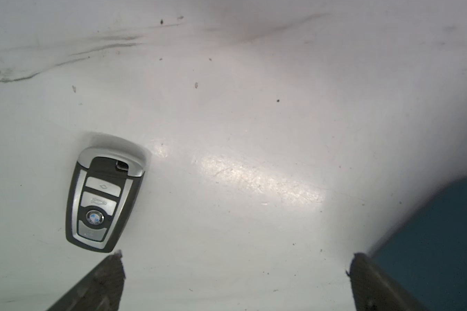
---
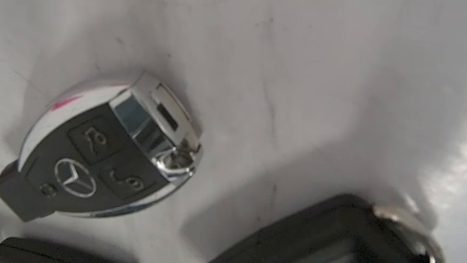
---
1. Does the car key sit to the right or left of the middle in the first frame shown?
Left.
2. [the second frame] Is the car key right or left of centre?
Left.
